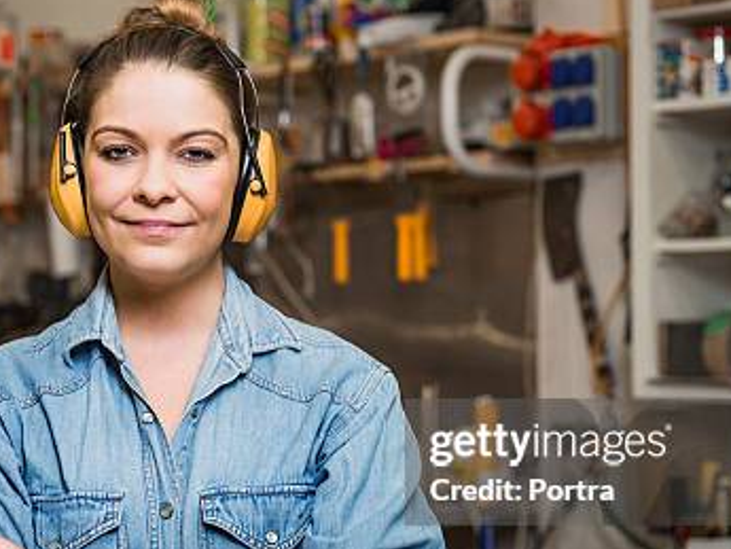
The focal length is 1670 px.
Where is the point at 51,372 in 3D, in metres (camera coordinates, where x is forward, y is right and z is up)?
(1.75, -0.33, -0.10)

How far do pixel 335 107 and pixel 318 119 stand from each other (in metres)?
0.07

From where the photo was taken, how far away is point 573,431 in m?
2.24

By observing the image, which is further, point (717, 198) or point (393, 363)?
point (393, 363)

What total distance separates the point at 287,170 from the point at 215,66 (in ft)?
8.85

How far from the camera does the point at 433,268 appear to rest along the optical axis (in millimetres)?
4351

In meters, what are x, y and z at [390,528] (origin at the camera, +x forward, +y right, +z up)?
(1.66, 0.03, -0.25)

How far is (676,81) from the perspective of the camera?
12.0 feet

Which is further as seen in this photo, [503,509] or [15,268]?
[15,268]

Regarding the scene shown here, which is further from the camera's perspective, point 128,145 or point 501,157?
point 501,157

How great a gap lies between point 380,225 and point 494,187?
0.33 metres

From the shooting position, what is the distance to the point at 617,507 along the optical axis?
2.34m

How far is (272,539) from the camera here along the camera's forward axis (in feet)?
5.52

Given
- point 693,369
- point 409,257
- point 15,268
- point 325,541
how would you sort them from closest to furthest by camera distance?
point 325,541 → point 693,369 → point 409,257 → point 15,268

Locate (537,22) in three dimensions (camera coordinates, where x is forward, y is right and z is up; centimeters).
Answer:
(425, 43, 63)

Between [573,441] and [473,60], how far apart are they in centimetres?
209

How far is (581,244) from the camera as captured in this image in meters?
4.17

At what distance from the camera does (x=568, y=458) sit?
7.20ft

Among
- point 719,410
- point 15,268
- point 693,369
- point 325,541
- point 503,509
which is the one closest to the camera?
point 325,541

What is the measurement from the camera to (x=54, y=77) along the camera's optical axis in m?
5.05

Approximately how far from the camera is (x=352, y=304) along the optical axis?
449cm

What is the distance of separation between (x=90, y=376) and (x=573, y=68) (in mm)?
2319

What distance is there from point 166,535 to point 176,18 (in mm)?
552
